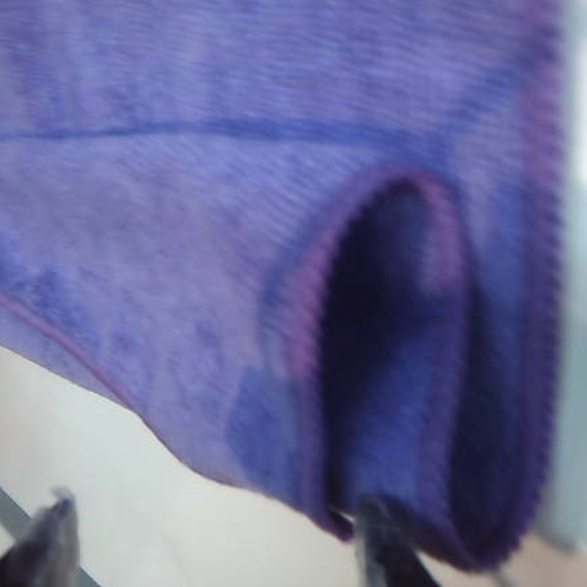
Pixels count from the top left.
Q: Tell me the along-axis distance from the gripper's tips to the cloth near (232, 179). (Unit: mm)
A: 55 millimeters
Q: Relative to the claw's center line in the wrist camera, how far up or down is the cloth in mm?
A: Up: 30 millimeters
